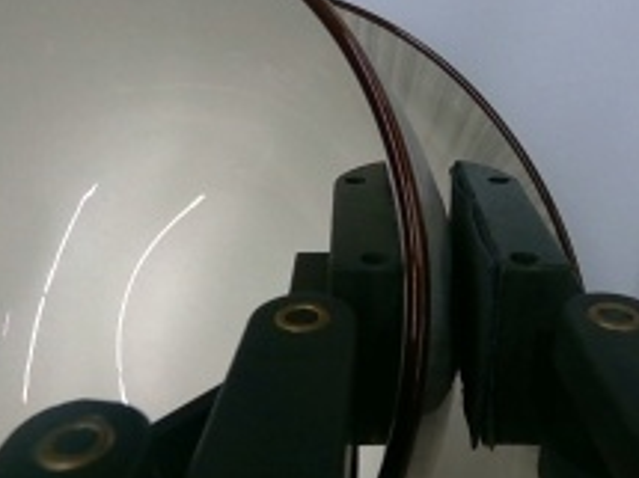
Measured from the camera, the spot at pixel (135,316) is 15.1 centimetres away.
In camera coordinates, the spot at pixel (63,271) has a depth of 15.8 centimetres.
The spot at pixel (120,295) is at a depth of 15.3 centimetres.
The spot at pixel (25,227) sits 15.4 centimetres from the camera.
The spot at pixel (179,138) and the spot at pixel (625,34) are 10.8 centimetres apart.
